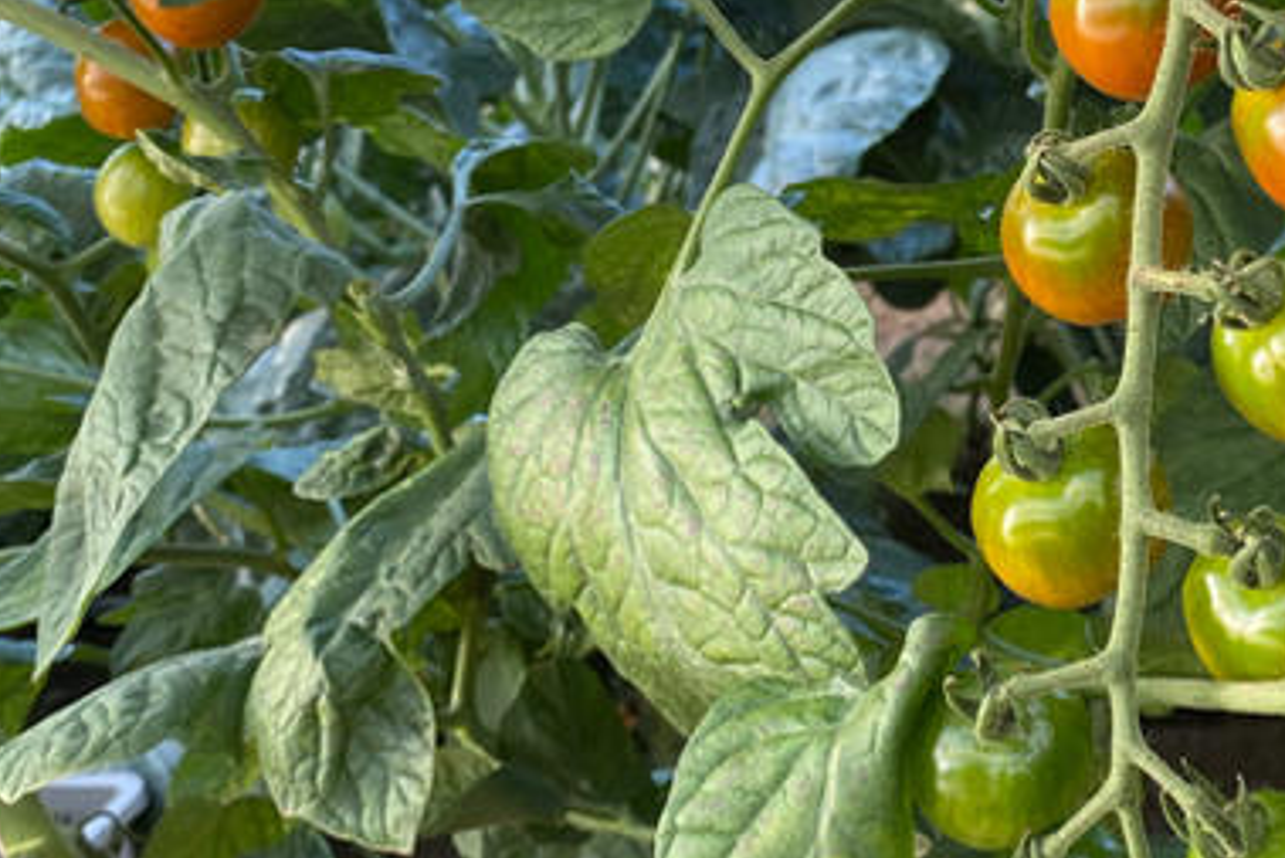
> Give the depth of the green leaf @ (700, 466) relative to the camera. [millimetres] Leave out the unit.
450
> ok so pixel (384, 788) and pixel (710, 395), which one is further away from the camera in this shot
pixel (384, 788)
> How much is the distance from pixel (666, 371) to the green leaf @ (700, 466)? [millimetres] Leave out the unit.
20
